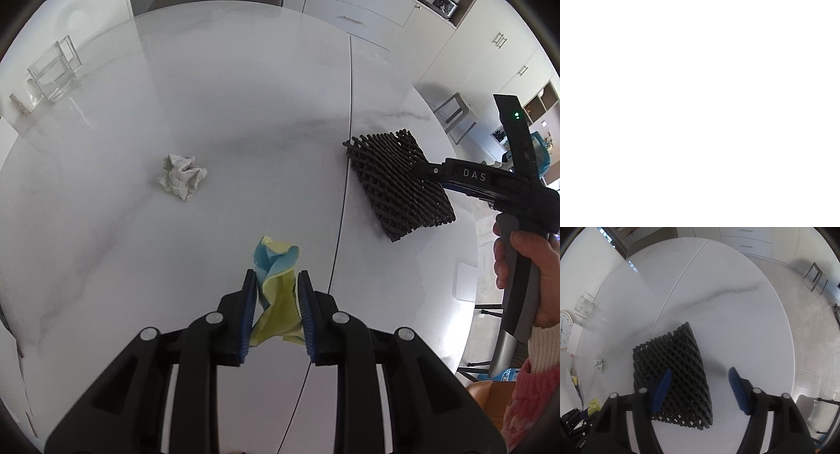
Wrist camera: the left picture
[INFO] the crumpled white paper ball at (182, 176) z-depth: 16.0 cm
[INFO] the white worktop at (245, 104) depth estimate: 21.4 cm
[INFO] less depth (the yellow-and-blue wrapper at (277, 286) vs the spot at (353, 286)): the yellow-and-blue wrapper at (277, 286)
